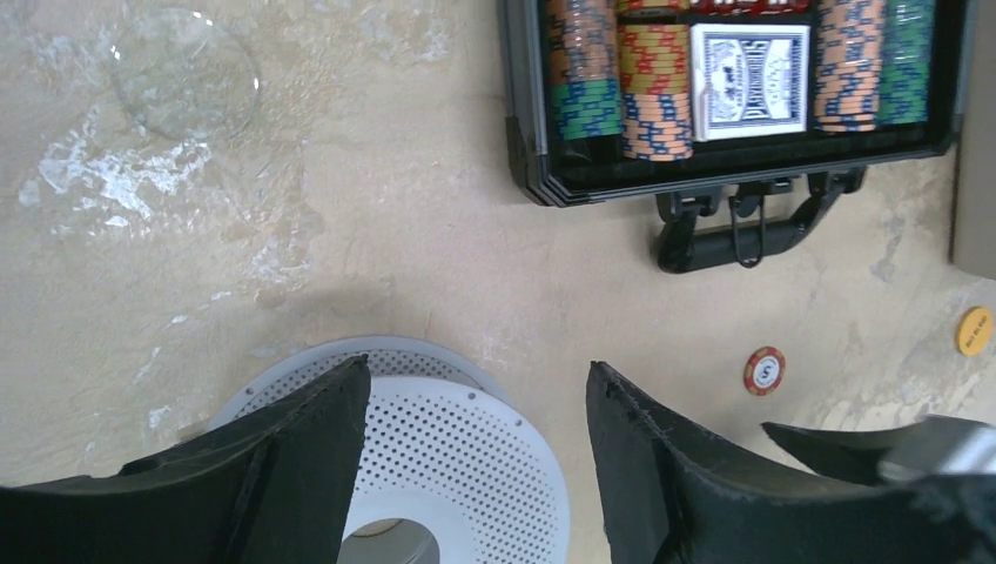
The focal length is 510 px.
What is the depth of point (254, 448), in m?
0.081
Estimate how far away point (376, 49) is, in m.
0.256
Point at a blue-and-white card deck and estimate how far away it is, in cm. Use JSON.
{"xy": [748, 58], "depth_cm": 30.4}
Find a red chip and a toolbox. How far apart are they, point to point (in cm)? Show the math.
Red chip: at (766, 364), depth ≈ 39.3 cm
Toolbox: at (569, 173), depth ≈ 26.4 cm
Difference across the image ≈ 20.9 cm
Depth difference = 39.3 − 26.4 = 12.9 cm
Straight-line distance = √(difference across the image² + depth difference²) = √(20.9² + 12.9²) = 24.6 cm
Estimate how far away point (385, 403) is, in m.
0.225
